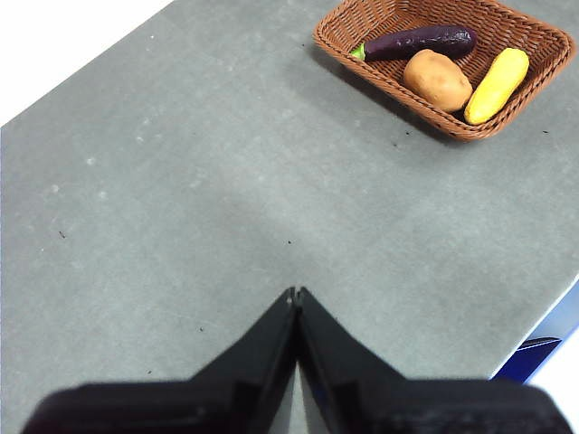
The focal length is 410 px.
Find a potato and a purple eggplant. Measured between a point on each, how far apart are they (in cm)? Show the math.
Potato: at (431, 76), depth ≈ 51.0 cm
Purple eggplant: at (453, 41), depth ≈ 55.8 cm
Gap in the image plane ≈ 7.9 cm
Depth gap = 55.8 - 51.0 = 4.8 cm
Straight-line distance = √(gap in the image plane² + depth gap²) = √(7.9² + 4.8²) = 9.2 cm
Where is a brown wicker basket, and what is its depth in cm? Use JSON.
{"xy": [356, 22], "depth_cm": 61.3}
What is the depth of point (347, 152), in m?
0.552
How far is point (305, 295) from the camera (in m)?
0.125
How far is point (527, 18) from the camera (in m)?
0.520
